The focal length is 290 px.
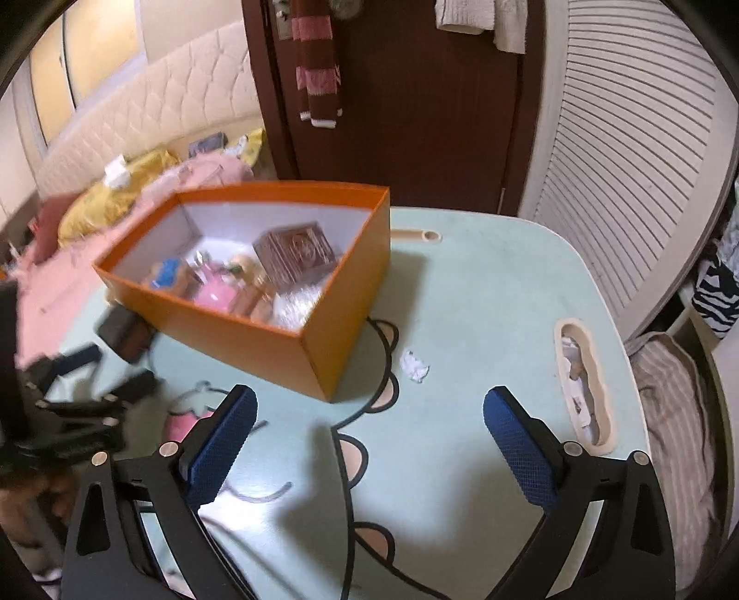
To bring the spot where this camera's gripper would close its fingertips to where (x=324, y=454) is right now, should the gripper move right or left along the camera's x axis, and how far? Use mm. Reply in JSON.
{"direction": "left", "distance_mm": 24}

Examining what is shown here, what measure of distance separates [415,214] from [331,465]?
0.787ft

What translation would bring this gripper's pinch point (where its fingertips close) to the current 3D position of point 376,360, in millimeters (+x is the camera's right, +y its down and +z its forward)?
(4, -6, 42)

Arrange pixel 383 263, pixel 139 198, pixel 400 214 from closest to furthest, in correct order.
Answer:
1. pixel 383 263
2. pixel 400 214
3. pixel 139 198

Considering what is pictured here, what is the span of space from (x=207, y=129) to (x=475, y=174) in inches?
34.75

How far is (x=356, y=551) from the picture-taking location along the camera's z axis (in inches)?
3.84

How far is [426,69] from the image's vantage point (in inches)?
20.75

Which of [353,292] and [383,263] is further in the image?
[383,263]

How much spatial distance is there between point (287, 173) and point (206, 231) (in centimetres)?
66.6

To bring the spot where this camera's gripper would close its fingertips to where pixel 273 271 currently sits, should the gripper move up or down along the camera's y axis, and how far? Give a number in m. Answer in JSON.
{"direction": "up", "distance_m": 0.061}

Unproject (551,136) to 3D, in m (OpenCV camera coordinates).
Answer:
(0.507, -0.476, 0.553)

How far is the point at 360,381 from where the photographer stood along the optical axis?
0.532 ft

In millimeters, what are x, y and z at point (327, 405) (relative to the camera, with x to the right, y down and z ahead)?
(-22, 54, 153)

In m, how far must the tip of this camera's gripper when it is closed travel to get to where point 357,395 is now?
0.030

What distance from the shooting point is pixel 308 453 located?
13.4 cm

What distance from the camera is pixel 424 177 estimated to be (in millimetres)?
794

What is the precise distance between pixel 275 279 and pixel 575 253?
27.8 centimetres

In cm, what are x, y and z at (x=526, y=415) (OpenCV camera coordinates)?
(5.4, 3.6, 8.1)

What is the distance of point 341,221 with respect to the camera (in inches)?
8.33

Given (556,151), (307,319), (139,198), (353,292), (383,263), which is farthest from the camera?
(139,198)

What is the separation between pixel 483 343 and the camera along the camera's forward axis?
173mm

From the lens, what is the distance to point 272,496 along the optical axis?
4.61 inches

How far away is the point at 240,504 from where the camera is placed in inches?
4.42

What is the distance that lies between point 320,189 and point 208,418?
0.562ft

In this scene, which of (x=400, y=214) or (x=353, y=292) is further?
(x=400, y=214)

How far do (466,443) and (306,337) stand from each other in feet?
0.329

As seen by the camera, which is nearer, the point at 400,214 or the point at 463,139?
the point at 400,214
